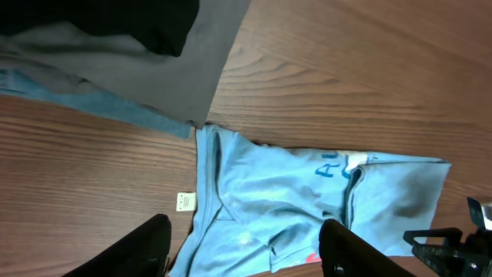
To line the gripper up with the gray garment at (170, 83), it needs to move 65mm left.
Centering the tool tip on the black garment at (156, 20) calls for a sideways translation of 60mm left.
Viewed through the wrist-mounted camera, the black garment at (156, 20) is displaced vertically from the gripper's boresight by 70mm up.
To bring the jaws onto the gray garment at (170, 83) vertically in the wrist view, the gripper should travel 21mm up.
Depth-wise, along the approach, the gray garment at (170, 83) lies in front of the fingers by 140mm.
